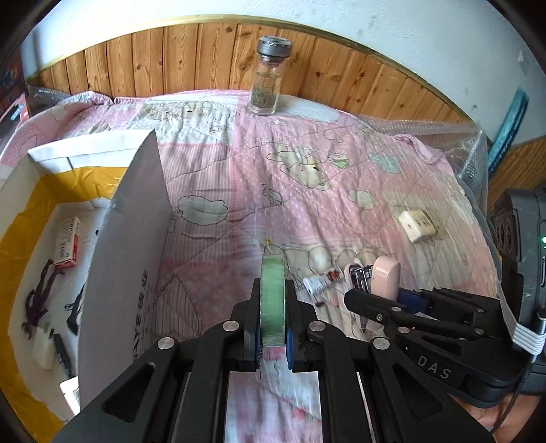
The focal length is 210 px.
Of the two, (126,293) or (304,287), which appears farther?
(304,287)

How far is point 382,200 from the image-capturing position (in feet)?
1.120

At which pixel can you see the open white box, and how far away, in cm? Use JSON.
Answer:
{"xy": [126, 218], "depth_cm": 11.9}

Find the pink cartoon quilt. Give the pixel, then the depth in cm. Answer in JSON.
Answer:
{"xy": [239, 191], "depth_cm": 28.4}

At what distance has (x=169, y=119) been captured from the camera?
367 millimetres

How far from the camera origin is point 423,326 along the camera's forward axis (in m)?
0.087

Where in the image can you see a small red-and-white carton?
(67, 243)

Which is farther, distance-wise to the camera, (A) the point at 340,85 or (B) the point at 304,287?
(A) the point at 340,85

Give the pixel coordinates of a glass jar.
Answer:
(268, 78)

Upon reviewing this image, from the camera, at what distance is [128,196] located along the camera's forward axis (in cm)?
12.0

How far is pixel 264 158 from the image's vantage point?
33.4 centimetres

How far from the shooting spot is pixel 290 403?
154 mm

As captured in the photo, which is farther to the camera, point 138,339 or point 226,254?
point 226,254

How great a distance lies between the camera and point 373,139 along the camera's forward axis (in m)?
0.479

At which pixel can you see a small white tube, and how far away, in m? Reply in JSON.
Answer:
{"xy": [316, 284], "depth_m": 0.230}

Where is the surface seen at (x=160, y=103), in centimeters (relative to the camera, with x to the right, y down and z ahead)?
(-28.1, -32.0, 39.6)

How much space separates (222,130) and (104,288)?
35.9 centimetres

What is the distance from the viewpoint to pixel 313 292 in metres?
0.225

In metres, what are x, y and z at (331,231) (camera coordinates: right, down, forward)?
(0.079, 0.000, 0.276)

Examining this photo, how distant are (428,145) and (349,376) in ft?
2.539

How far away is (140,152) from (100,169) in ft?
0.316

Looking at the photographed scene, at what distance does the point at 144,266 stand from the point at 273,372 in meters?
0.154
